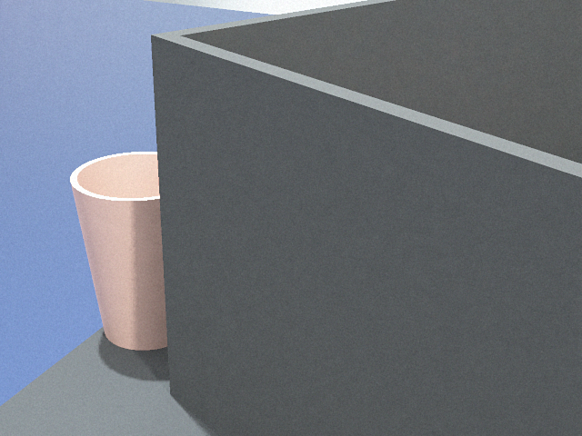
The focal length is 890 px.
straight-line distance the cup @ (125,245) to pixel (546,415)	235 mm
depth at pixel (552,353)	235 mm
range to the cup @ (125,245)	421 mm
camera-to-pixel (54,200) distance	2857 mm
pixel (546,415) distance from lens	243 mm
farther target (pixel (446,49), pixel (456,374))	Pixel (446,49)
